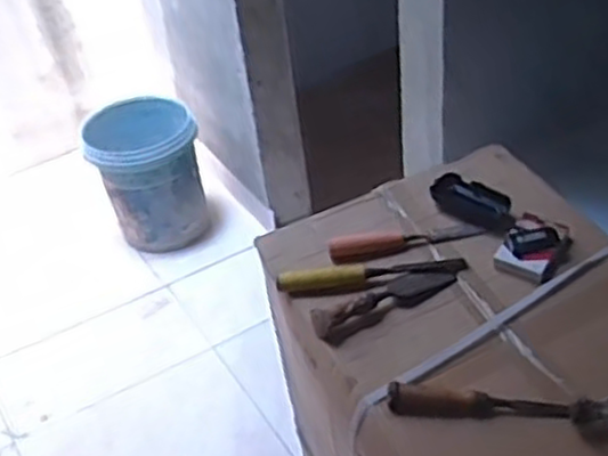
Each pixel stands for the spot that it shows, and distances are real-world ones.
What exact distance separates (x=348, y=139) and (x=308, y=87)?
17.9cm

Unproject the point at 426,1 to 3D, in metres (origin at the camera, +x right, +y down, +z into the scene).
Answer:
(0.200, -0.363, 1.293)

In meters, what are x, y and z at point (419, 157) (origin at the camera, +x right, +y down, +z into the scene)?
(0.218, -0.130, 1.490)

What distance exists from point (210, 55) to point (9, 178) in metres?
0.775

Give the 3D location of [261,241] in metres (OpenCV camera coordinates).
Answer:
(-0.051, 0.018, 1.082)

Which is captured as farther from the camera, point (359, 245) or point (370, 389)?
point (359, 245)

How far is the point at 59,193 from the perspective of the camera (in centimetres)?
266.3

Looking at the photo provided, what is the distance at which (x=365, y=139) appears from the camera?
7.298ft

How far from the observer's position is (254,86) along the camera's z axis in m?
2.210

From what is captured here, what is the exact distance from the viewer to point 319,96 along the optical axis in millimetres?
2213

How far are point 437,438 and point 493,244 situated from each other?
301 mm

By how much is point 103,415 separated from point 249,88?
0.873m

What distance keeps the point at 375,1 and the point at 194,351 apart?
0.975m

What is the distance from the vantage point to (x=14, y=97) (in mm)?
2511

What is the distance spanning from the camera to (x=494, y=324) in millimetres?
960

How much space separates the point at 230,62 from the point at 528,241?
1.332 metres

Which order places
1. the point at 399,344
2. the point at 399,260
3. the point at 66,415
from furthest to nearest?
the point at 66,415
the point at 399,260
the point at 399,344

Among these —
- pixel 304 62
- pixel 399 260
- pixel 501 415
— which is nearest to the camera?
pixel 501 415

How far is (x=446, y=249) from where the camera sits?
1.035 metres

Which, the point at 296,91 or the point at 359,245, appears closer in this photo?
the point at 359,245

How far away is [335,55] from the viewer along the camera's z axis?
2108 millimetres

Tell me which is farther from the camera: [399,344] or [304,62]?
[304,62]

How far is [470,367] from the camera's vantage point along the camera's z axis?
2.941ft
